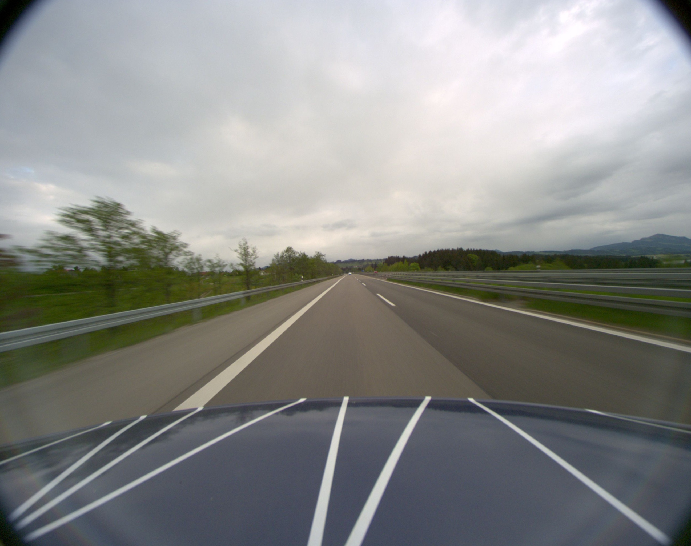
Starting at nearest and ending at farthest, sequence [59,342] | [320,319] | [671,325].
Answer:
[59,342] < [671,325] < [320,319]

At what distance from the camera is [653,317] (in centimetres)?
537

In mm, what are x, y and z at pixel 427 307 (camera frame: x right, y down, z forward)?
(3669, 1438, 11023)

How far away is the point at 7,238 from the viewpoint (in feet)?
32.5

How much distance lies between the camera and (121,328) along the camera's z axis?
5.84 m

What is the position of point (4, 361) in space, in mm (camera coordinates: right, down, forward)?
(-5414, 1359, 3836)

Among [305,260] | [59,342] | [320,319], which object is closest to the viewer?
[59,342]

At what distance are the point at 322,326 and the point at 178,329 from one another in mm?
4595

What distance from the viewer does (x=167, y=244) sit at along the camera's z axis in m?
21.0

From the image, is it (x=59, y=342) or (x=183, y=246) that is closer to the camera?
(x=59, y=342)

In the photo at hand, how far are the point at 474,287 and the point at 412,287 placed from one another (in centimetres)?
1026

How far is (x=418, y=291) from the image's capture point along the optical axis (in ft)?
62.9

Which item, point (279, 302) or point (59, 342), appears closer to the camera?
point (59, 342)

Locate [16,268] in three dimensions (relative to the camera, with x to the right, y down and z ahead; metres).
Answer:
(-13.75, -0.29, 10.12)

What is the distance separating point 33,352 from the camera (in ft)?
13.8

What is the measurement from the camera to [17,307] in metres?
11.3

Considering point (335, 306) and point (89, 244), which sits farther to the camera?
point (89, 244)

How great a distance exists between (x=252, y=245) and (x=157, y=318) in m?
26.1

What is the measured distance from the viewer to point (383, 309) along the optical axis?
1084 centimetres

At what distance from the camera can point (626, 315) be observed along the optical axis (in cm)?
583

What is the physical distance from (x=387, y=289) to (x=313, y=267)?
51.4 metres

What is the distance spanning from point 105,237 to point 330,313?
14737 mm

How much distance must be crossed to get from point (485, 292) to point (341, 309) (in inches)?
280
